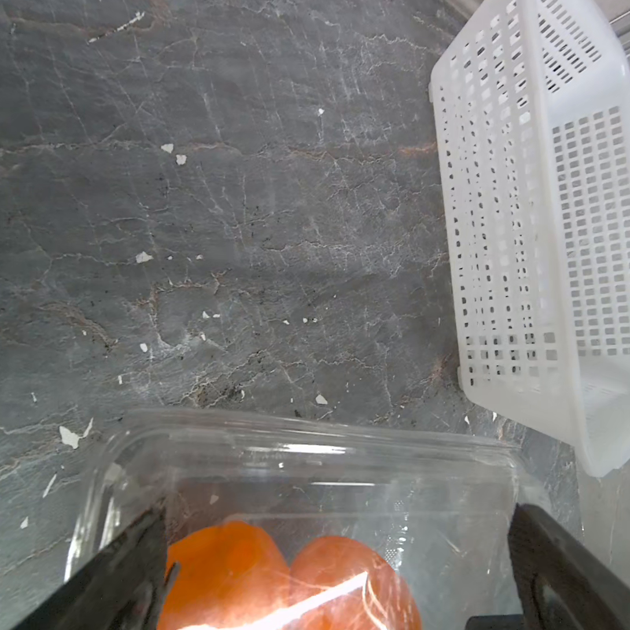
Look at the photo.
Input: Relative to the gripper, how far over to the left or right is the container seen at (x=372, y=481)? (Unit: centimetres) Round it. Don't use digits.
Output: Two centimetres to the right
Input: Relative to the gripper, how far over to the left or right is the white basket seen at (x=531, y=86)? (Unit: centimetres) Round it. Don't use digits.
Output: Twelve centimetres to the right
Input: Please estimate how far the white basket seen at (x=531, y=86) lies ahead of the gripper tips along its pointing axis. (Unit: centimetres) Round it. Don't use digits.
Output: Twenty-one centimetres
